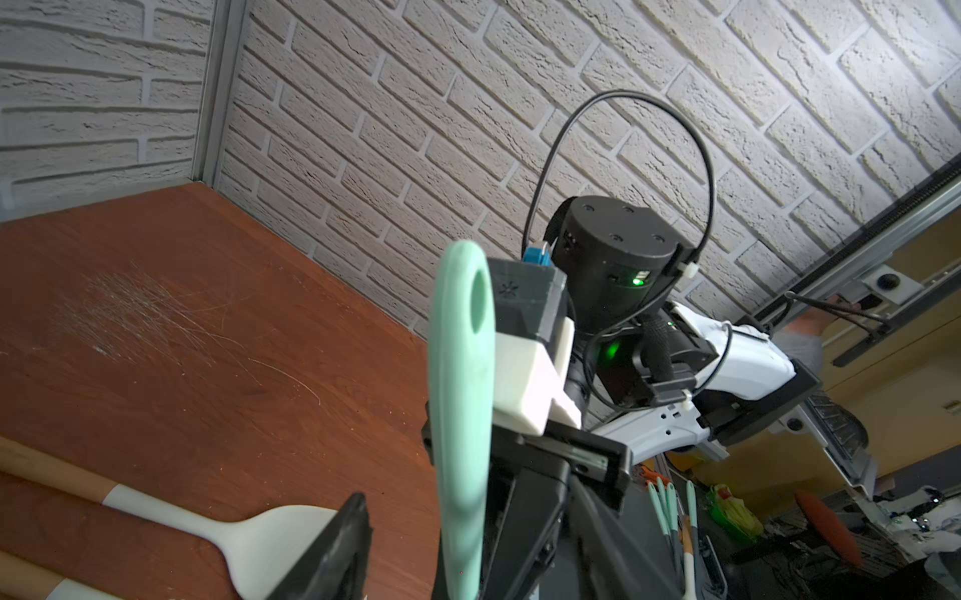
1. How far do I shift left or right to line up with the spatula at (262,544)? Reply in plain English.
The side offset from the fingertips to the spatula at (262,544) works out to 214 millimetres left.
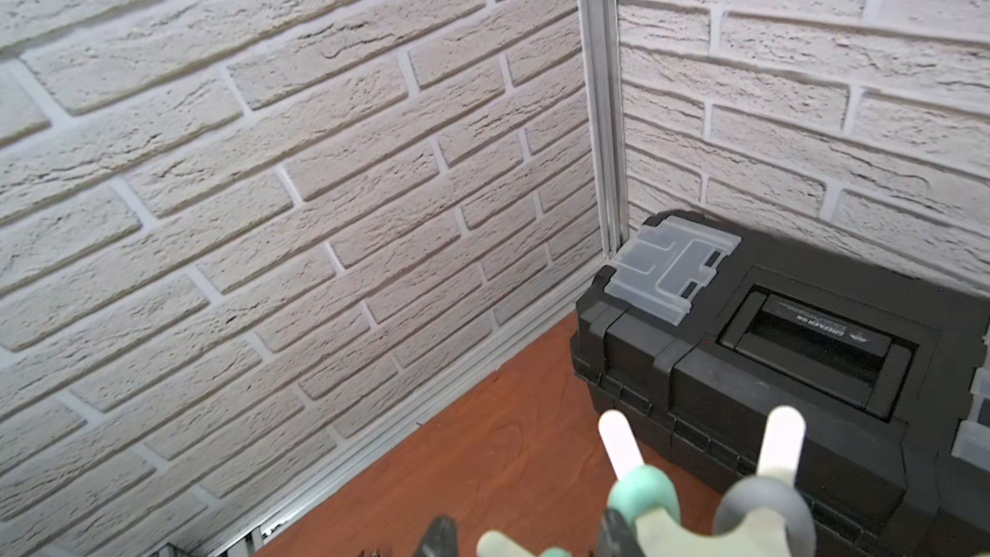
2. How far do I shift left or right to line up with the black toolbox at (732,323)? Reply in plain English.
The side offset from the fingertips to the black toolbox at (732,323) works out to 173 millimetres right.
